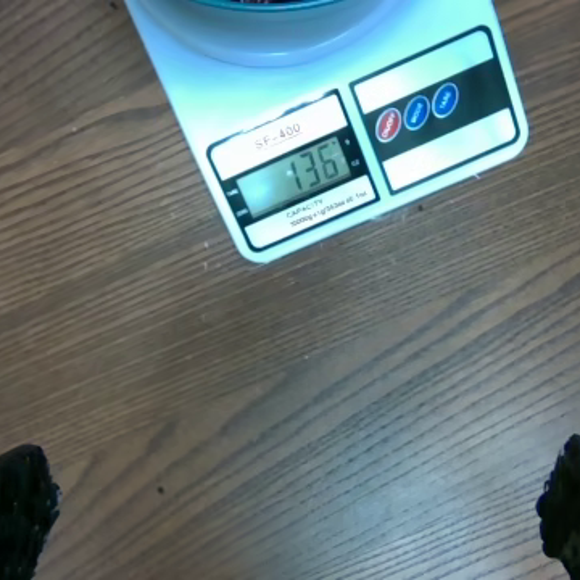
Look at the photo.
Query: gap between jaw tips and the white scale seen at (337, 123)?
Result: about 190 mm
Query: Alignment to the display, two components please: lateral and vertical.
Result: right: 2 mm, then up: 14 mm
Query: Along the gripper's pointing direction, would the display lie beyond a 110 mm advance? Answer yes or no.
Result: yes
